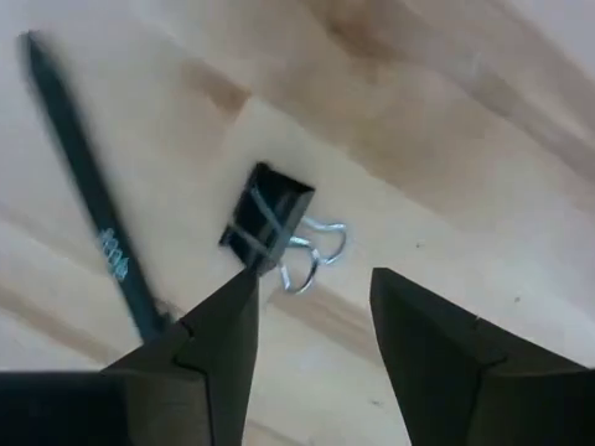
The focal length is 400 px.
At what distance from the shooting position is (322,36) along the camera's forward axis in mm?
114

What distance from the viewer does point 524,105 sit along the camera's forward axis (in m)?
0.12

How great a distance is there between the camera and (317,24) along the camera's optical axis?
0.11m

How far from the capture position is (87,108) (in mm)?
126

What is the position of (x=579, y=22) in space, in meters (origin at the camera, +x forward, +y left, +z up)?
(0.108, -0.075, 0.053)

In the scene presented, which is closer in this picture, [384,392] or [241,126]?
[241,126]

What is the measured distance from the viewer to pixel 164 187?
0.444 feet

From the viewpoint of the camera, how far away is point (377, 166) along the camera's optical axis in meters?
0.13

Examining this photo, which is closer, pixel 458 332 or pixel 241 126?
pixel 458 332

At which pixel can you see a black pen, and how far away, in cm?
(98, 203), 13.3 cm

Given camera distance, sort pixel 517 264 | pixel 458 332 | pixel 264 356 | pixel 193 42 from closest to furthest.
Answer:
pixel 458 332, pixel 193 42, pixel 517 264, pixel 264 356

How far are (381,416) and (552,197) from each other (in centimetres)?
10.8

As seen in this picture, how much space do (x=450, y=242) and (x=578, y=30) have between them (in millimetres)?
68

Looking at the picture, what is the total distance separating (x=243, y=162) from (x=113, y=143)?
0.04m

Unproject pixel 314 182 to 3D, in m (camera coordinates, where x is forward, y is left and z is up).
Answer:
(0.132, -0.005, 0.013)

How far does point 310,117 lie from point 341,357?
93mm

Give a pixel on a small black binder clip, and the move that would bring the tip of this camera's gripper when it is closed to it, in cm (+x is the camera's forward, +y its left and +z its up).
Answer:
[267, 222], offset (1.7, 1.7, 1.9)

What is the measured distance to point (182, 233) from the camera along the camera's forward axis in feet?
0.47

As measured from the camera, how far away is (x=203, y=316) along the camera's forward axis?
0.07 meters
